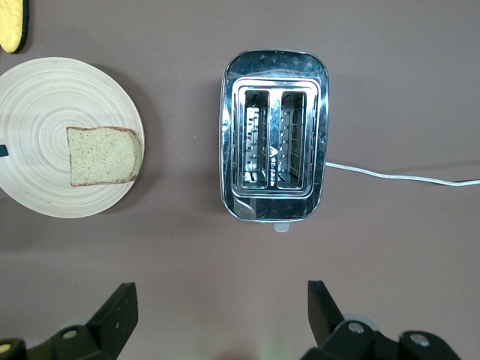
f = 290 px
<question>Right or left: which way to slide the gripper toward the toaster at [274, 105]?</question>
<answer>Pretty sure it's right.</answer>
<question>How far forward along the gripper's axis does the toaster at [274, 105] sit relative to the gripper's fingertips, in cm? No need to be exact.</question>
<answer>About 26 centimetres along the axis.</answer>
